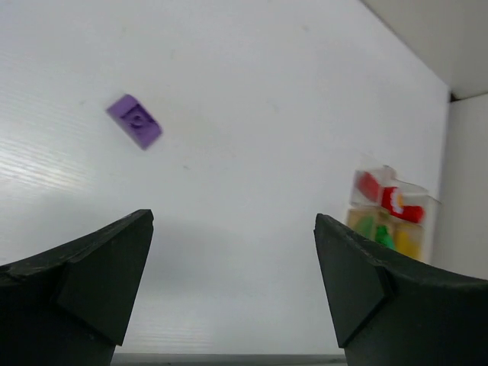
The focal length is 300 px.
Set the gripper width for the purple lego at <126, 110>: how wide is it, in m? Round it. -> 0.03 metres
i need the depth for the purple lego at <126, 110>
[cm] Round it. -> 34 centimetres
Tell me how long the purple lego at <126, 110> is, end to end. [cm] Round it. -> 6 centimetres
